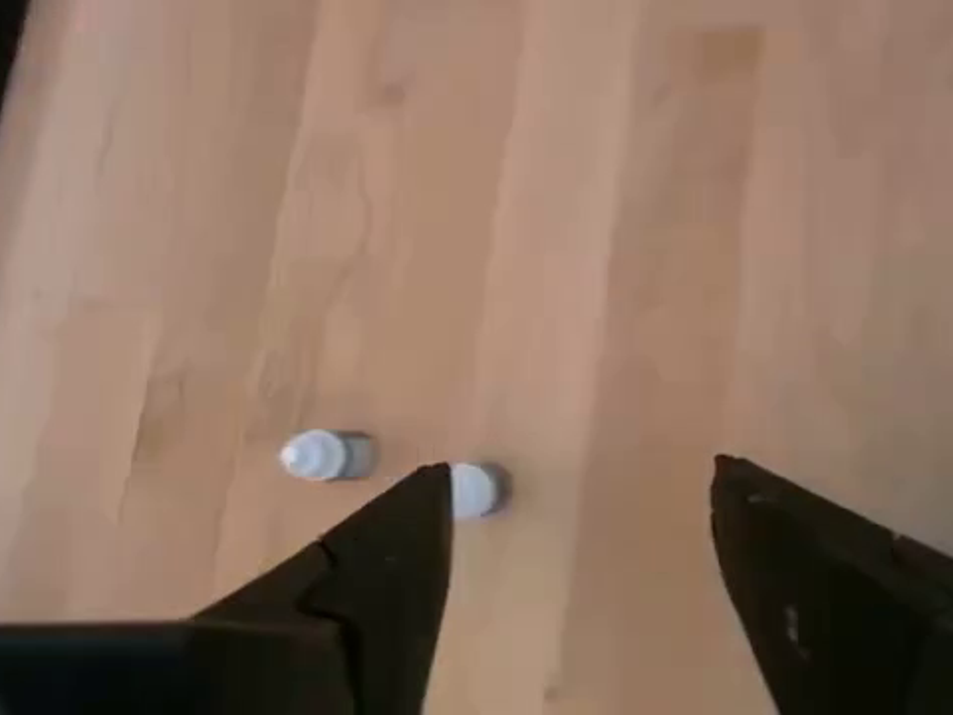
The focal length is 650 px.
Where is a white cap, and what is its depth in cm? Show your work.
Pixel: (475, 483)
Endpoints: (475, 465), (475, 517)
Size in pixels = 517 − 465 = 52 px
Physical size ≈ 1.7 cm
Distance from the camera = focal length × physical size ÷ size in pixels = 650 × 1.7 ÷ 52 = 21.2 cm
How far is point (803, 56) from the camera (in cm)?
23.9
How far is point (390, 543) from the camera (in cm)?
7.4
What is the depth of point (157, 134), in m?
0.285
